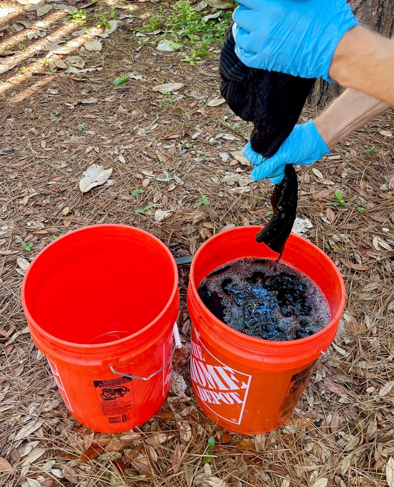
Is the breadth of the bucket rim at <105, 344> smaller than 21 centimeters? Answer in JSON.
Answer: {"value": false}
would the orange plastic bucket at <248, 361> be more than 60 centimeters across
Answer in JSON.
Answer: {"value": false}
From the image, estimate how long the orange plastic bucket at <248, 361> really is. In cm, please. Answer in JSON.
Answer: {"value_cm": 41.5}
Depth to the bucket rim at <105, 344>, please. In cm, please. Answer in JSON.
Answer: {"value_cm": 103.3}
